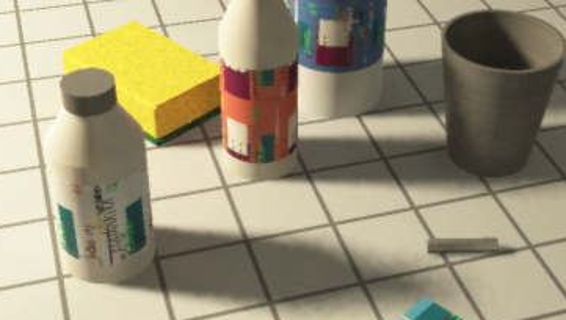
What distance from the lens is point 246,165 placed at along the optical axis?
0.694m

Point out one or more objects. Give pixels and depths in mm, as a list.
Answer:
- cup [497,99]: 653 mm

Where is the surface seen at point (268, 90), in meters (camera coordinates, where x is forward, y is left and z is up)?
(0.657, 0.009, 0.045)

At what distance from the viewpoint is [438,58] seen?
0.831 metres

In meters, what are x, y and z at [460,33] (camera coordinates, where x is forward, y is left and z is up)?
(0.701, -0.124, 0.088)

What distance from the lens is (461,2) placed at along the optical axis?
911mm

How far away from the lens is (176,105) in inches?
28.55

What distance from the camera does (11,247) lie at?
0.648m

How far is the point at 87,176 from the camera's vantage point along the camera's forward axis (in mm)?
572

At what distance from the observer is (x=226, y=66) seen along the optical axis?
0.657 metres

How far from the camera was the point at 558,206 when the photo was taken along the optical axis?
677 mm
